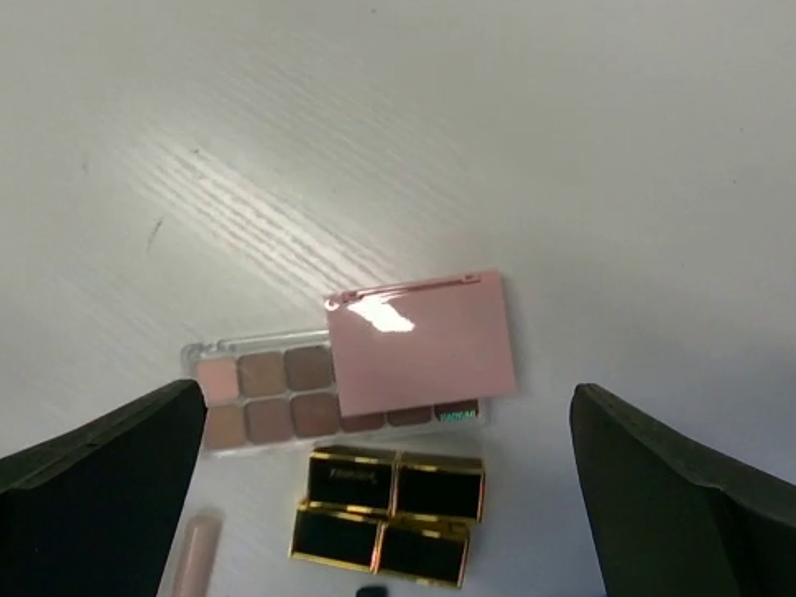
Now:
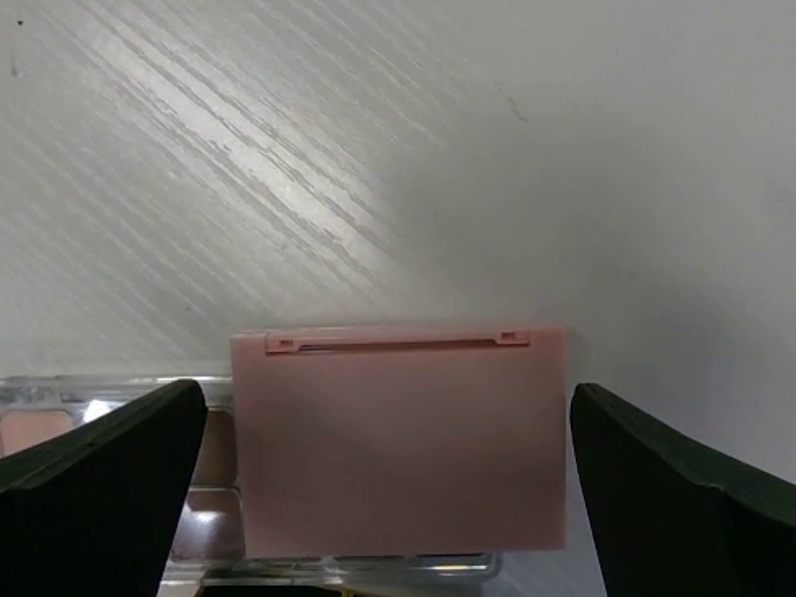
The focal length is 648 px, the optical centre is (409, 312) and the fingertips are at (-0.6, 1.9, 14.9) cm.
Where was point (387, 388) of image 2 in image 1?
[407, 312]
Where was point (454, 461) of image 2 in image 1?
[449, 348]
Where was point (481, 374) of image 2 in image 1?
[457, 299]
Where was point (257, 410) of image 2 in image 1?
[341, 336]
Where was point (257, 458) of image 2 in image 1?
[343, 362]
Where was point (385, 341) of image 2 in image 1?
[404, 289]
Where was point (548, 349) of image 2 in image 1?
[492, 281]
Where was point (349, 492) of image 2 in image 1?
[394, 372]
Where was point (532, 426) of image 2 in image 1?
[488, 324]
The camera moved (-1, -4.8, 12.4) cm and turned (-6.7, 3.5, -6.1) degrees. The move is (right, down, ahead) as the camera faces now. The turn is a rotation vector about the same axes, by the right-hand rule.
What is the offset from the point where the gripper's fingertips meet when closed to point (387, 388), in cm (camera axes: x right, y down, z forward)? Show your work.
In image 1: (407, 312)
Lens distortion: small
Corrected for the turn = (407, 312) rotated by (6.7, -3.5, 6.1) degrees = (371, 234)
Shift in y = 234 − 388 = -154 px
Pixels from centre = 234 − 312 = -78 px
Depth = (focal length × move down − pixels from centre × move ahead) ÷ shift = (648 × (-4.8) − (-78) × 12.4) ÷ (-154) = (-3110.4 − (-967.2)) ÷ (-154) = -2143.2 ÷ (-154) = 13.9 cm
Right of the camera = (x − centre x) × depth ÷ focal length = (387 − 409) × 13.9 ÷ 648 = -0.5 cm
Down from the camera = (y − centre y) × depth ÷ focal length = (388 − 312) × 13.9 ÷ 648 = 1.6 cm
Offset = (right, down, depth) − fingertips = (-0.5, 1.6, 13.9) − (-0.6, 1.9, 14.9) = (0.1, -0.3, -1.0) cm
Between the fingers? yes
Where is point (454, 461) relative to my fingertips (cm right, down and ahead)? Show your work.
In image 1: (449, 348)
Lens distortion: small
Corrected for the turn = (449, 348) rotated by (6.7, -3.5, 6.1) degrees = (409, 274)
Shift in y = 274 − 461 = -187 px
Pixels from centre = 274 − 312 = -38 px
Depth = (focal length × move down − pixels from centre × move ahead) ÷ shift = (648 × (-4.8) − (-38) × 12.4) ÷ (-187) = (-3110.4 − (-471.2)) ÷ (-187) = -2639.2 ÷ (-187) = 14.1 cm
Right of the camera = (x − centre x) × depth ÷ focal length = (454 − 409) × 14.1 ÷ 648 = 1.0 cm
Down from the camera = (y − centre y) × depth ÷ focal length = (461 − 312) × 14.1 ÷ 648 = 3.2 cm
Offset = (right, down, depth) − fingertips = (1.0, 3.2, 14.1) − (-0.6, 1.9, 14.9) = (1.6, 1.3, -0.8) cm
Between the fingers? yes
